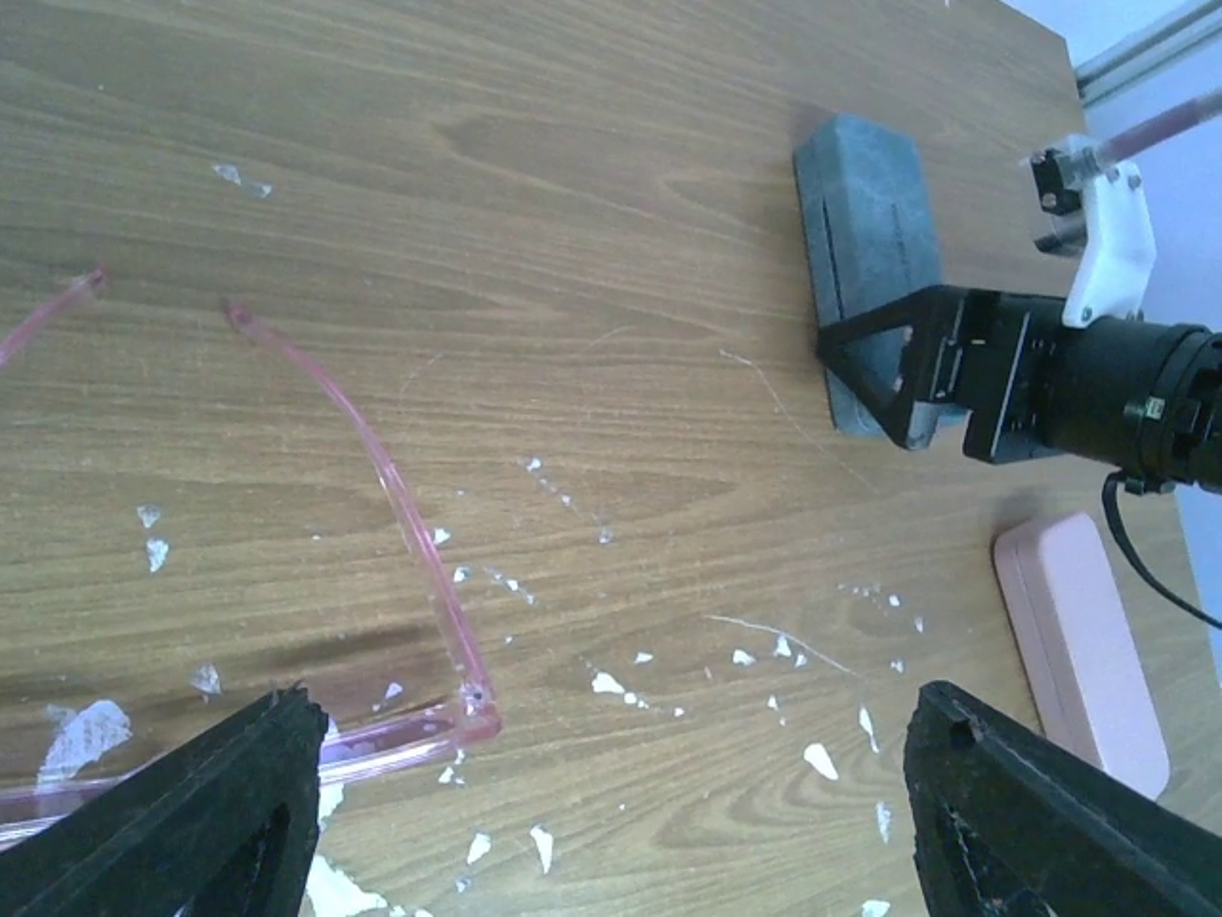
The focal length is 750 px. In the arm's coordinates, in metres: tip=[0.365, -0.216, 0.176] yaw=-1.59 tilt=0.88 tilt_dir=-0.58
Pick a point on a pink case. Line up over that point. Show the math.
Pink case: at (1054, 572)
Going straight down, the gripper lands at: (326, 701)
Offset right in the picture: about 0.363 m
Offset up in the picture: about 0.057 m
Picture right, in the arm's axes = (cos(yaw), sin(yaw)) = (cos(-1.59), sin(-1.59)) = (-0.019, -1.000)
Picture up, in the arm's axes = (-sin(yaw), cos(yaw)) = (1.000, -0.019)
Move = offset right * picture right + offset up * picture up = 0.363 * (-0.019, -1.000) + 0.057 * (1.000, -0.019) = (0.050, -0.364) m
New position = tip + move = (0.365, -0.216) + (0.050, -0.364) = (0.415, -0.580) m
Distance to move = sqrt(0.050^2 + (-0.364)^2) = 0.367 m
Lined up to begin with (within 0.02 m)? 0.367 >= 0.02, so no
